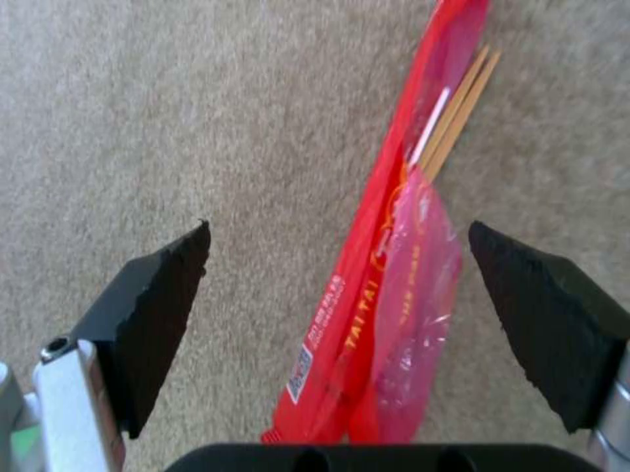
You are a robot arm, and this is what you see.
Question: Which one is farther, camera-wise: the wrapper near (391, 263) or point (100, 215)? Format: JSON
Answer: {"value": "point (100, 215)"}

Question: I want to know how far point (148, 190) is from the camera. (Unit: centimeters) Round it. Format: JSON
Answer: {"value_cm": 23}

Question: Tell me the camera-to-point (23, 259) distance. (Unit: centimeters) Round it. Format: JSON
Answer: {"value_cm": 26}

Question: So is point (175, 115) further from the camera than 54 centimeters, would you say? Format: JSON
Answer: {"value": false}

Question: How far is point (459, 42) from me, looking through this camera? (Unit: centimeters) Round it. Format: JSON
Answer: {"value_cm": 15}

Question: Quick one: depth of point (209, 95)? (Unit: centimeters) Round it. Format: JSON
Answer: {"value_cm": 23}

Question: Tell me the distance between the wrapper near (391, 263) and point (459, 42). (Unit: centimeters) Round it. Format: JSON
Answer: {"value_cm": 9}

